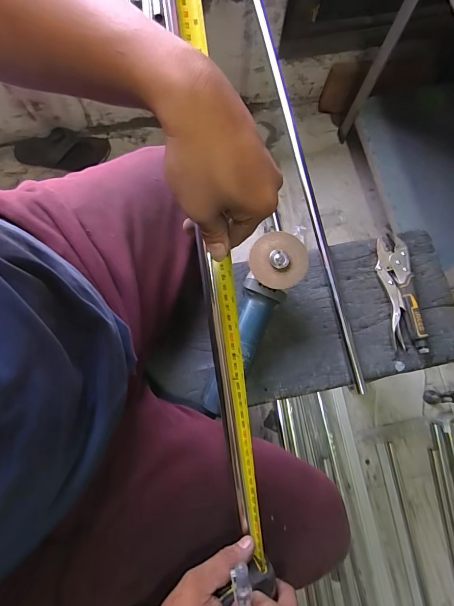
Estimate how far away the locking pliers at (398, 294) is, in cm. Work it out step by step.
Opposite edges: (392, 234), (419, 353)
True span across the view ~ 21.5 cm
Apparent span = sqrt((419 - 392)**2 + (353 - 234)**2) = 122 px
Focal length ~ 340 px
Distance = focal length * true span / apparent span = 340 * 21.5 / 122 = 59.9 cm
